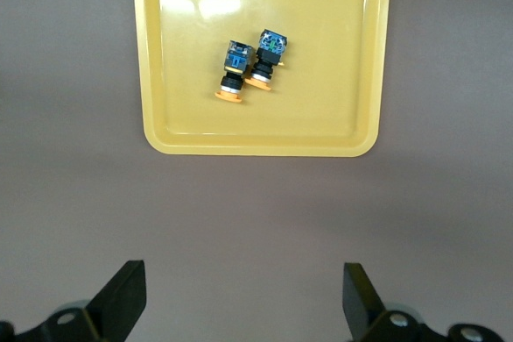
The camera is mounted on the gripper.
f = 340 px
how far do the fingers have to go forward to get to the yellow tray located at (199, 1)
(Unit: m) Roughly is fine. 0.33 m.
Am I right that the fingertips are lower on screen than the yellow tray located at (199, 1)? Yes.
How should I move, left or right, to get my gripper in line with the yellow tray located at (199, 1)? Left for the yellow tray located at (199, 1).
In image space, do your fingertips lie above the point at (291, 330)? Yes.
